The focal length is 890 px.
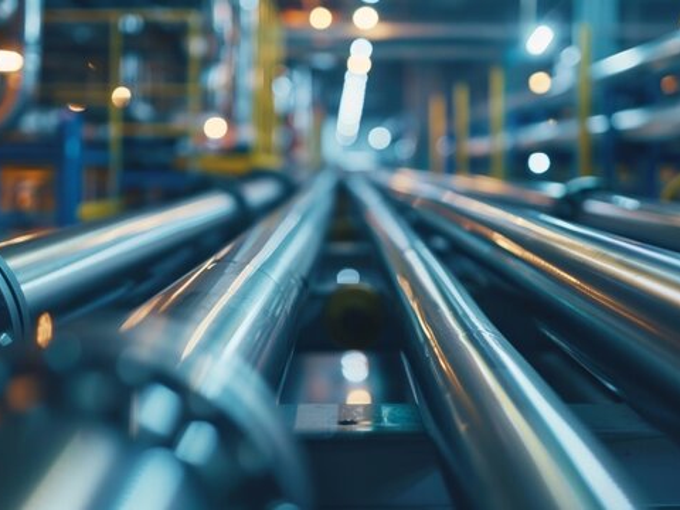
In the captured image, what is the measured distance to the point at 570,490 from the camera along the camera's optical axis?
59 cm

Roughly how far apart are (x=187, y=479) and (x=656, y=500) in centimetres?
68

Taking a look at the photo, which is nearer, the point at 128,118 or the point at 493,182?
the point at 493,182

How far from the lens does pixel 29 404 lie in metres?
0.55

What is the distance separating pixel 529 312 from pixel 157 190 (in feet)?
20.1

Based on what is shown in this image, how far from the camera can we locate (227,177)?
3051 mm

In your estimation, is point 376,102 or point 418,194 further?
point 376,102

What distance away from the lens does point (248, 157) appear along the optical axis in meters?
5.76

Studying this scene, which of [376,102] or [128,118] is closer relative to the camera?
[128,118]

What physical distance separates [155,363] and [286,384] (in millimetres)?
1244

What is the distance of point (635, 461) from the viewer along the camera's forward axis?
3.55ft

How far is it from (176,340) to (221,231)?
2.07 m

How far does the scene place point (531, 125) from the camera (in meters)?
7.69

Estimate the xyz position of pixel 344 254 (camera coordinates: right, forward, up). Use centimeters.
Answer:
(2, 282, 0)

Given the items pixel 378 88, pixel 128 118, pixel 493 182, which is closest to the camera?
pixel 493 182

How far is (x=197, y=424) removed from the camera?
0.58 metres

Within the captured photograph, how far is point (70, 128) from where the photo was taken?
433 centimetres

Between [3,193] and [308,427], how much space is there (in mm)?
7219

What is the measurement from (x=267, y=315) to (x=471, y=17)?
12207mm

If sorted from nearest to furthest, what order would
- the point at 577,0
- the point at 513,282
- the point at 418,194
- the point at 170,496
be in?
the point at 170,496 < the point at 513,282 < the point at 418,194 < the point at 577,0

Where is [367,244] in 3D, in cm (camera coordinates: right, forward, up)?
(10, 306, 4)

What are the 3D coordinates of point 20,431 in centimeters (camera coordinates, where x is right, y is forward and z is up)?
(-19, 53, -11)

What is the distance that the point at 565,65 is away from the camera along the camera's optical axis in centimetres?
888
